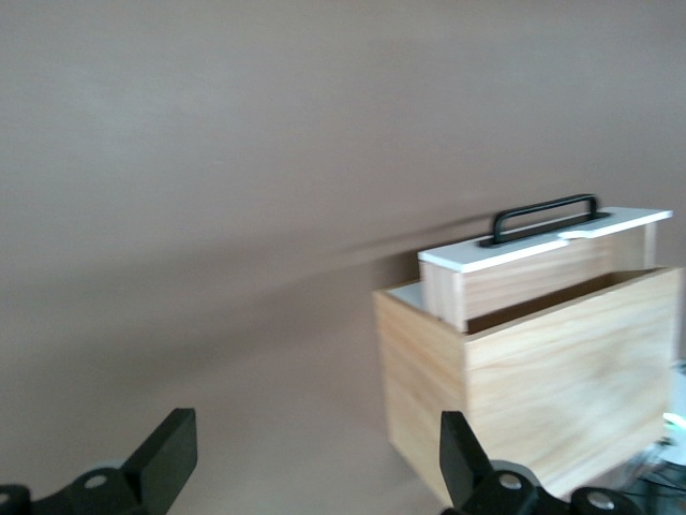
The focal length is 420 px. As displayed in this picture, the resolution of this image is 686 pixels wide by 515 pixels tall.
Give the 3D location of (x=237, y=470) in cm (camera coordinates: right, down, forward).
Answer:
(-15.0, 28.7, 56.8)

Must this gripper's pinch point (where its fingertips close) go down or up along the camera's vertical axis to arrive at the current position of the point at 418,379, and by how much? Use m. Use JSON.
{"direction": "down", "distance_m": 0.086}

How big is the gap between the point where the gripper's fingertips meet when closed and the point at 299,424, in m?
0.47

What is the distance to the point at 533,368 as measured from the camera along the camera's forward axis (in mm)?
450

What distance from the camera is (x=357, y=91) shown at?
526 mm

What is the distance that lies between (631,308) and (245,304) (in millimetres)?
473

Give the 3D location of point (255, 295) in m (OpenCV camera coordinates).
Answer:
(-0.115, 0.043, 0.529)

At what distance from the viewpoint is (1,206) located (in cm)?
40.7

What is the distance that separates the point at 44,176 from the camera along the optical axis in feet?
1.36

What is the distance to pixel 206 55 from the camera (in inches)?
17.74

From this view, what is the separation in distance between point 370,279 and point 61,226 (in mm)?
374

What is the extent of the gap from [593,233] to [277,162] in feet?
1.24

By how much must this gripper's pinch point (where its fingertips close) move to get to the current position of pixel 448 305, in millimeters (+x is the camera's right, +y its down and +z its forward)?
(123, -15, 293)

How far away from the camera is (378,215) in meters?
0.57

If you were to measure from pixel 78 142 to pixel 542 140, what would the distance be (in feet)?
2.10

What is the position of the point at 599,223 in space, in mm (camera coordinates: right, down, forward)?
(306, -46, 497)

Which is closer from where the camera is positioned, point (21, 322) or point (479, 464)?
point (479, 464)

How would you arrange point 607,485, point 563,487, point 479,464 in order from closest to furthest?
point 479,464 → point 563,487 → point 607,485

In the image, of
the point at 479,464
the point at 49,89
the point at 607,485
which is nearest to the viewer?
the point at 479,464

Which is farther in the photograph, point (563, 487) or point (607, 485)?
point (607, 485)

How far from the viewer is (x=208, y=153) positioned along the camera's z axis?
18.59 inches

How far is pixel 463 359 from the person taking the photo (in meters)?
0.42

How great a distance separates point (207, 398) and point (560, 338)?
43.1cm

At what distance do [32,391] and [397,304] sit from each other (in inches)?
16.95

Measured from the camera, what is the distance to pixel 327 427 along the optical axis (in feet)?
2.01

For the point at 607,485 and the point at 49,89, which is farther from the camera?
the point at 607,485

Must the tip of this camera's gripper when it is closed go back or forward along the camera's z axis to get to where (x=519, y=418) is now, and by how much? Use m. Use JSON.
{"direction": "forward", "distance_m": 0.293}
